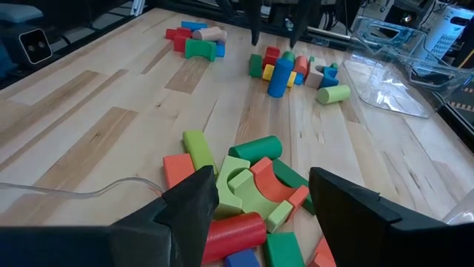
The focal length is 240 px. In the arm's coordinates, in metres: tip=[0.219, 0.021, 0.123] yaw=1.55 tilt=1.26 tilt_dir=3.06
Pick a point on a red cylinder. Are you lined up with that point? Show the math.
Red cylinder: at (238, 233)
Going straight down, the gripper lands: below the image
Offset right in the image ≈ 0.006 m
Offset up in the image ≈ 0.030 m
Image right, in the arm's axes = (cos(yaw), sin(yaw)) = (cos(1.55), sin(1.55)) = (0.021, 1.000)
Image up, in the arm's axes = (-sin(yaw), cos(yaw)) = (-1.000, 0.021)
Move = offset right * image right + offset up * image up = 0.006 * (0.021, 1.000) + 0.030 * (-1.000, 0.021) = (-0.030, 0.007) m
Goal = tip + move = (0.219, 0.021) + (-0.030, 0.007) = (0.189, 0.028) m
Length of the move = sqrt((-0.030)^2 + 0.007^2) = 0.031 m
Lined up (within 0.02 m)? 0.031 >= 0.02, so no
